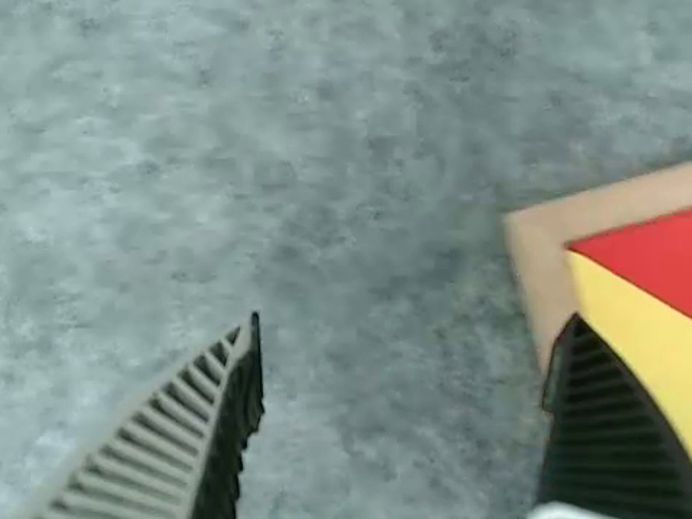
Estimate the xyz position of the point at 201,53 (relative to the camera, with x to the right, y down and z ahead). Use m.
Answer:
(-0.032, -0.045, 0.142)

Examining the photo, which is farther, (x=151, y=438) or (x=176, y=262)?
(x=176, y=262)

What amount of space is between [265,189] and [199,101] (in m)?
0.024

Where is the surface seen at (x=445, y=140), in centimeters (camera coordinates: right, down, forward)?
(2.2, -2.7, 14.9)

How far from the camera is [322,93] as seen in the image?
146mm

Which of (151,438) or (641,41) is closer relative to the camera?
(151,438)

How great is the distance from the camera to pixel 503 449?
0.152m

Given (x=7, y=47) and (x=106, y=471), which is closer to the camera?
(x=106, y=471)

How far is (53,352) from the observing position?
0.139 m

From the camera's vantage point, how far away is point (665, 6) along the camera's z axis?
15.4cm

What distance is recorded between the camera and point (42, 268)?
139mm

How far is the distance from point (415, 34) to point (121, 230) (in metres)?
0.078

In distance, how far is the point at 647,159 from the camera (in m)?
0.154

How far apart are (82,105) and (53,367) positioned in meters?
0.056

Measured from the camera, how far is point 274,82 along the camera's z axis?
14.4 centimetres

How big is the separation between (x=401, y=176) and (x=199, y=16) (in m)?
0.056

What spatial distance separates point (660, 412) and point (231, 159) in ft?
0.310

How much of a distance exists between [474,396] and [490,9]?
8.7 cm

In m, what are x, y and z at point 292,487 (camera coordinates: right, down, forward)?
(-0.012, 0.050, 0.147)

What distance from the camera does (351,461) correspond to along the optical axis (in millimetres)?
148

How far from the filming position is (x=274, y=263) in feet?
0.474
